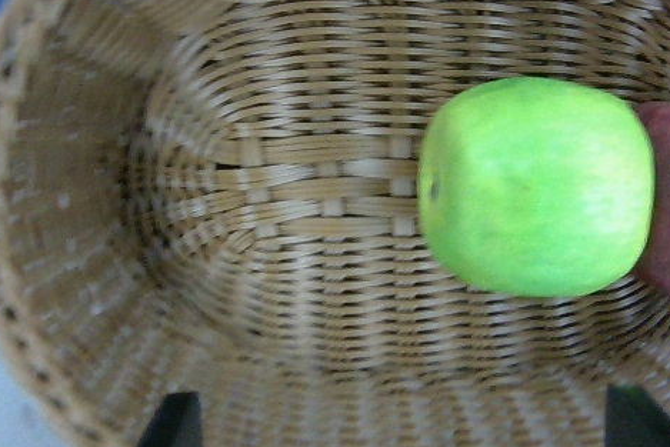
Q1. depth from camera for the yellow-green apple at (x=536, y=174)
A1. Looks like 21.1 centimetres.

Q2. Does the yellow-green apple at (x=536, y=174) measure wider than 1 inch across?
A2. yes

